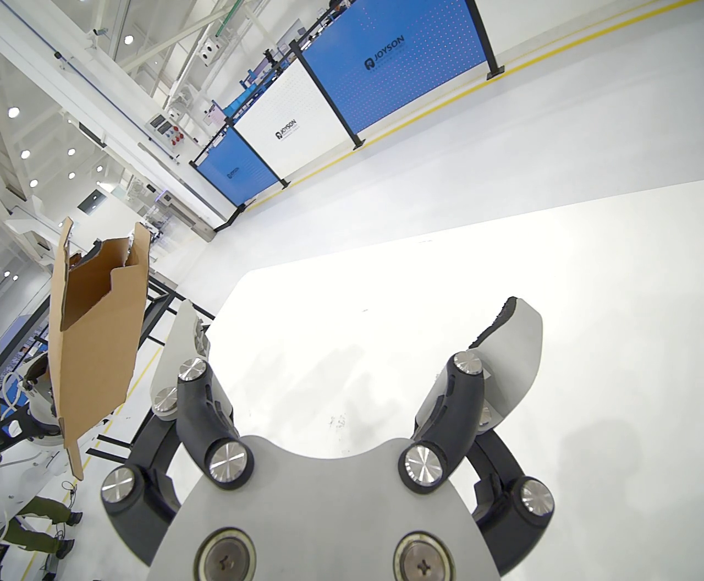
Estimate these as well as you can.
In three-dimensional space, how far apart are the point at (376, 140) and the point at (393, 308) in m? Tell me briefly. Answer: Looks like 2.99 m.
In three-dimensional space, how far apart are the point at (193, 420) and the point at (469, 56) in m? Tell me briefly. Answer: Looks like 2.85 m.
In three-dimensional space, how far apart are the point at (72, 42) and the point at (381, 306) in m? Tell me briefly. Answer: Looks like 4.80 m.
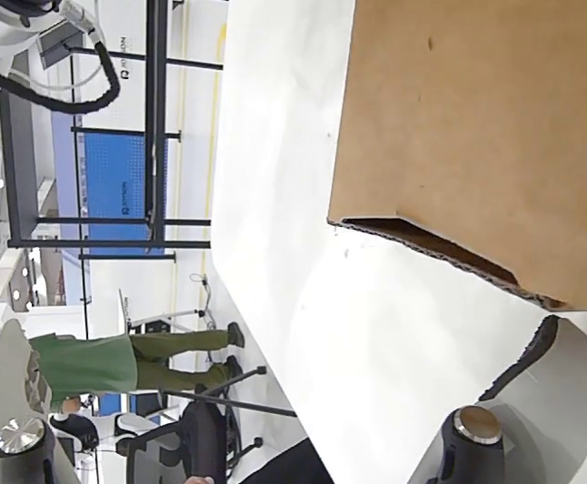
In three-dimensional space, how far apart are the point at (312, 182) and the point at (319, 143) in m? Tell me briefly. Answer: Looks like 0.03 m.
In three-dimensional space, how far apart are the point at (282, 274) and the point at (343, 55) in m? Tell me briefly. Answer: Looks like 0.18 m.
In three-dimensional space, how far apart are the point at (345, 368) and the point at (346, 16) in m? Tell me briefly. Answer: Looks like 0.22 m.
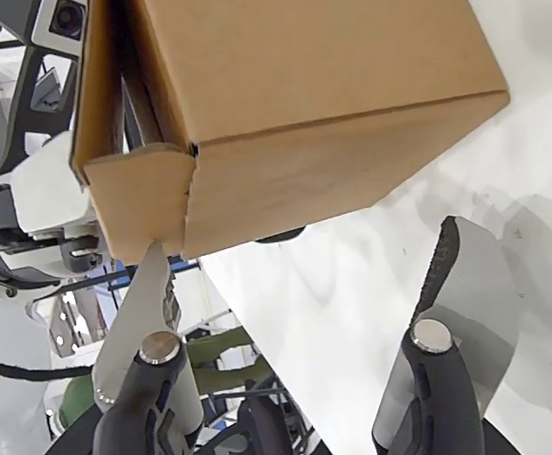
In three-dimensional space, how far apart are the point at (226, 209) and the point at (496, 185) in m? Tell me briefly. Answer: Looks like 0.07 m.
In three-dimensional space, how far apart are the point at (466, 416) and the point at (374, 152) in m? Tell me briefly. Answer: Looks like 0.06 m.
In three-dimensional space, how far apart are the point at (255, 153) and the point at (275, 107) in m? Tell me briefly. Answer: Looks like 0.01 m.
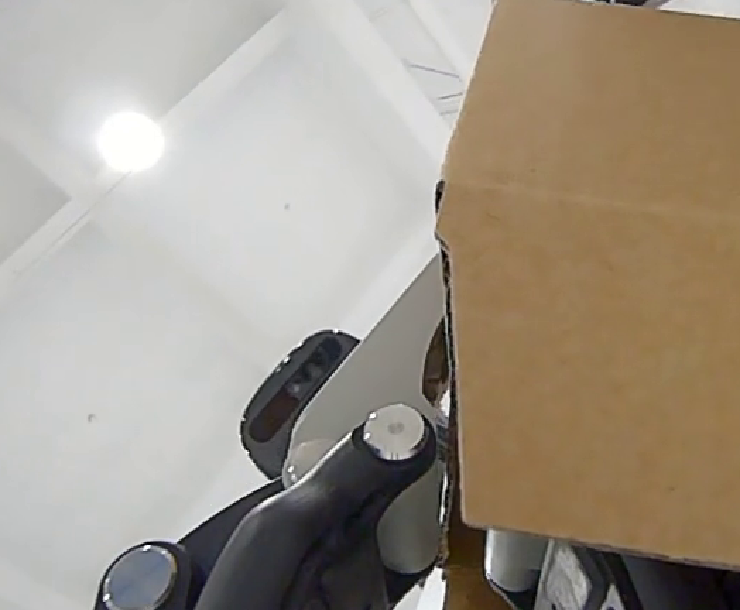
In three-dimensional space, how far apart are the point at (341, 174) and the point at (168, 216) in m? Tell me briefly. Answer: Looks like 0.79 m.
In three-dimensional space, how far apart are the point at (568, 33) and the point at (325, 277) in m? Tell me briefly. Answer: Looks like 3.40 m.
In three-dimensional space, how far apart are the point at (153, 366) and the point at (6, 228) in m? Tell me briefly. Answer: Looks like 0.85 m.
